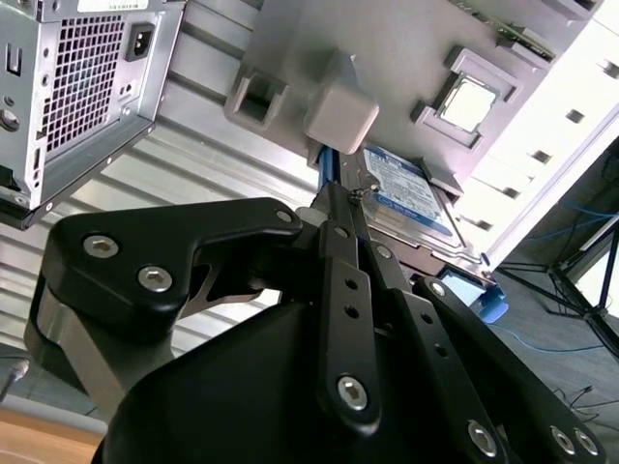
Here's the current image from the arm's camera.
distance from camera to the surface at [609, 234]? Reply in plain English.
Depth: 115.6 centimetres.

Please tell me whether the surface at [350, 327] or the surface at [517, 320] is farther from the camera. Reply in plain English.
The surface at [517, 320] is more distant.

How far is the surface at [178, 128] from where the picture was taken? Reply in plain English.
33.4 centimetres, roughly.

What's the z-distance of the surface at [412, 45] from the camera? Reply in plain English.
It's about 28.6 centimetres away.

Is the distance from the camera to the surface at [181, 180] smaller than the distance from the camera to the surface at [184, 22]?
No

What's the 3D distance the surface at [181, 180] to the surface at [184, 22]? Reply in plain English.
Roughly 13.4 centimetres in a straight line.

